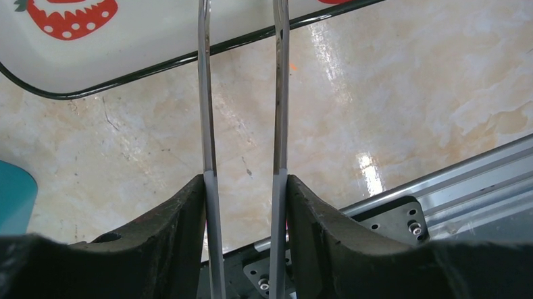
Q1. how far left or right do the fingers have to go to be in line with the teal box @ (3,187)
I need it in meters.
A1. 0.205m to the left, roughly.

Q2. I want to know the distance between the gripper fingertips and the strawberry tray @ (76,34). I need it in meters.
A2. About 0.168m.

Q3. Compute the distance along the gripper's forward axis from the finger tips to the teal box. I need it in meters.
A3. Looks like 0.044m.

